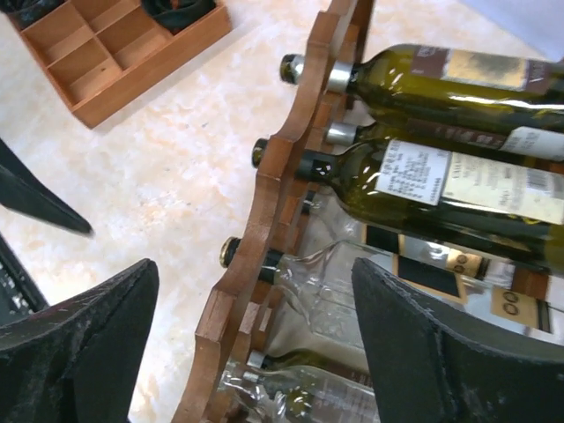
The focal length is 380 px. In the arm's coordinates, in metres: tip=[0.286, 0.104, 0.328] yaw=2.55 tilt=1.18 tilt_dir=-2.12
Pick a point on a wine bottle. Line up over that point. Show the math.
Wine bottle: pixel (292, 394)
Spot straight below the gripper: (286, 311)
Offset right in the image ≈ 0.009 m
Offset up in the image ≈ -0.069 m
Image right, in the arm's axes = (cos(yaw), sin(yaw)) = (cos(2.55), sin(2.55)) = (-0.830, 0.558)
Image up, in the arm's axes = (-sin(yaw), cos(yaw)) = (-0.558, -0.830)
Move = offset right · image right + offset up · image up = 0.009 · (-0.830, 0.558) + (-0.069) · (-0.558, -0.830) = (0.031, 0.062) m
Target = tip + move = (0.286, 0.104) + (0.031, 0.062) = (0.317, 0.166) m
Length of the move = √(0.031² + 0.062²) = 0.069 m
Lined up before the move (within 0.02 m)? 0.069 ≥ 0.02, so no
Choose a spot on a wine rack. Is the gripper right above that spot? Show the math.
Wine rack: pixel (233, 332)
Spot straight below the gripper: (286, 311)
Offset right in the image ≈ -0.022 m
Offset up in the image ≈ -0.024 m
Image right, in the arm's axes = (cos(yaw), sin(yaw)) = (cos(2.55), sin(2.55)) = (-0.830, 0.558)
Image up, in the arm's axes = (-sin(yaw), cos(yaw)) = (-0.558, -0.830)
Move = offset right · image right + offset up · image up = -0.022 · (-0.830, 0.558) + (-0.024) · (-0.558, -0.830) = (0.032, 0.008) m
Target = tip + move = (0.286, 0.104) + (0.032, 0.008) = (0.318, 0.112) m
Length of the move = √(0.032² + 0.008²) = 0.033 m
Lined up (within 0.02 m)? 0.033 ≥ 0.02, so no
